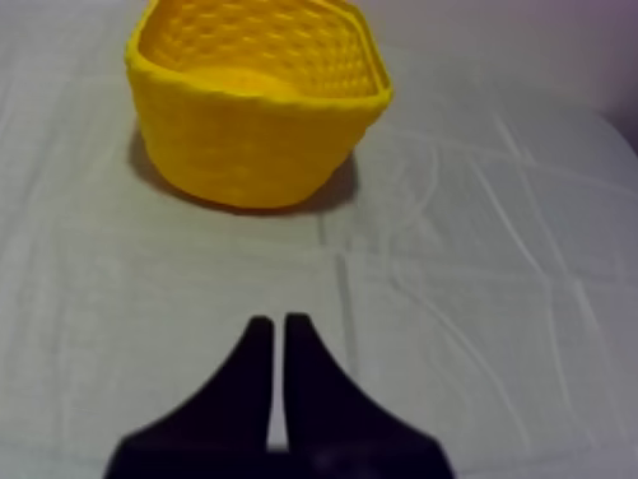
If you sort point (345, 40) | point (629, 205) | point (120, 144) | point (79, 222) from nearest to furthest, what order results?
point (79, 222) → point (120, 144) → point (345, 40) → point (629, 205)

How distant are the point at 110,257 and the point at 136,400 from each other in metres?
0.098

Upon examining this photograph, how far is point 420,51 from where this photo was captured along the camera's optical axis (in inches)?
25.29

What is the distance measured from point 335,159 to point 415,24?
39.6 cm

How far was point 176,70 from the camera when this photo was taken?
1.397 ft

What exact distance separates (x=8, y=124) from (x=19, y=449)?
271 mm

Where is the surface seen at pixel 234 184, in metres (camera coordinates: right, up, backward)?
(-0.055, 0.037, -0.323)

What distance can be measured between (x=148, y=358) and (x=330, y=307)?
12.0 centimetres

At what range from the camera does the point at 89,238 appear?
30.0 centimetres

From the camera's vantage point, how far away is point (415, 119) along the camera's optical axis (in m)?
0.508

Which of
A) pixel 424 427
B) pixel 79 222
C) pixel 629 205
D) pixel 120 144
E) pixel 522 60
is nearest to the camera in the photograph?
pixel 424 427

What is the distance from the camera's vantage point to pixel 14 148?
0.331 meters

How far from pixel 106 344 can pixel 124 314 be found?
0.076ft

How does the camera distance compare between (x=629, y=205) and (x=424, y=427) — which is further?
(x=629, y=205)

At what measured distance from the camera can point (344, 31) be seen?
1.403 feet

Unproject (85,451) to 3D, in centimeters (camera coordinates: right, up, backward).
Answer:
(-11.7, -10.8, -21.5)

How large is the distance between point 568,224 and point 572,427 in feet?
0.763

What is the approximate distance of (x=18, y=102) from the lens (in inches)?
14.37

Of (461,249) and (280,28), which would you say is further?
(280,28)

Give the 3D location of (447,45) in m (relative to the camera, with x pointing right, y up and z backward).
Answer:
(0.184, 0.275, -0.648)

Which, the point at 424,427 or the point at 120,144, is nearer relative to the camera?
the point at 424,427

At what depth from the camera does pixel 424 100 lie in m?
0.545

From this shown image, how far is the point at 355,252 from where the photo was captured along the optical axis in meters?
0.357
